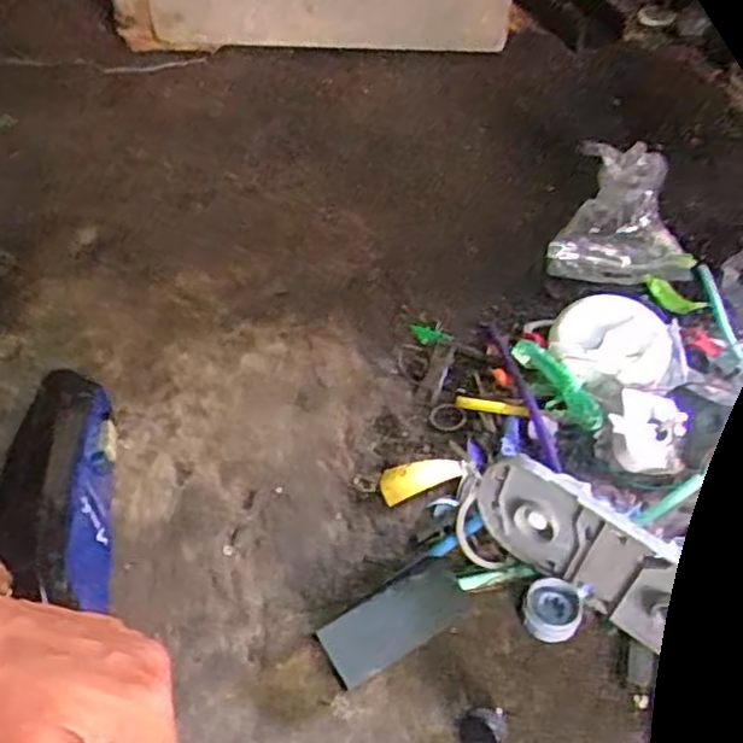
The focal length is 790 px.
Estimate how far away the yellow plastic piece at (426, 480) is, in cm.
58.2
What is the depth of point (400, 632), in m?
0.491
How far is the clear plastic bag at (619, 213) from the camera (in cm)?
74.1
